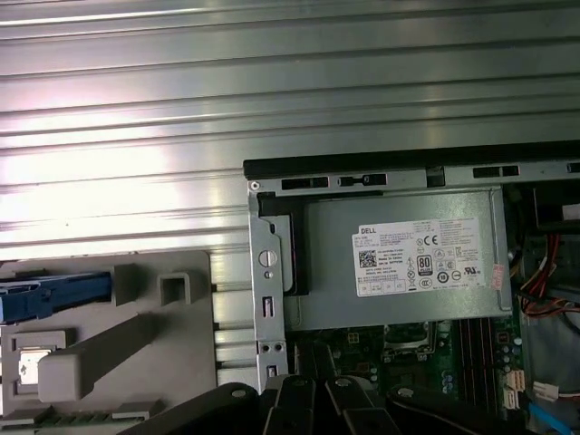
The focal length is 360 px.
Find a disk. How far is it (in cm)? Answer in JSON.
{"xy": [45, 297], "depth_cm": 24.3}
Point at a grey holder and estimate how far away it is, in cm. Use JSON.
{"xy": [137, 348], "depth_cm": 33.5}
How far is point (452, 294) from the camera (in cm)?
21.4
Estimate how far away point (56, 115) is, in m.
0.382
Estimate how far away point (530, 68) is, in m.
0.384
